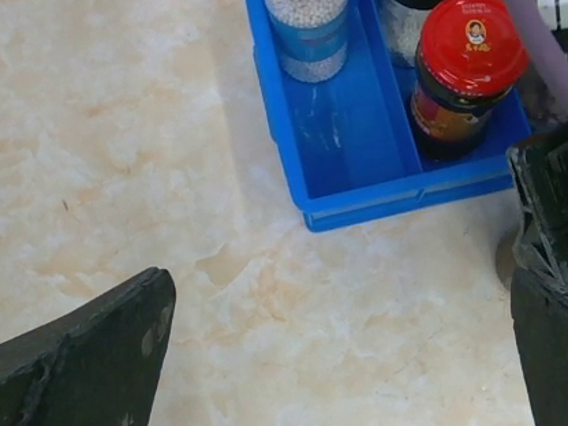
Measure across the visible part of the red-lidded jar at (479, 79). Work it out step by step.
Actual span ≈ 5.7 cm
Endpoints: (417, 69), (513, 85)
Span in pixels = √((513 - 417)² + (85 - 69)²) = 97 px
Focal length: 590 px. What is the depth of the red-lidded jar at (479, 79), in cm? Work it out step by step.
Distance = focal length · actual span / span in pixels = 590 · 5.7 / 97 = 34.7 cm
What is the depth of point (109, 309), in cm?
11.0
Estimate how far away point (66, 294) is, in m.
0.448
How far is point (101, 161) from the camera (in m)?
0.474
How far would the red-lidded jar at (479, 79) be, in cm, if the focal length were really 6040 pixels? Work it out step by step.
Distance = focal length · actual span / span in pixels = 6040 · 5.7 / 97 = 354.9 cm
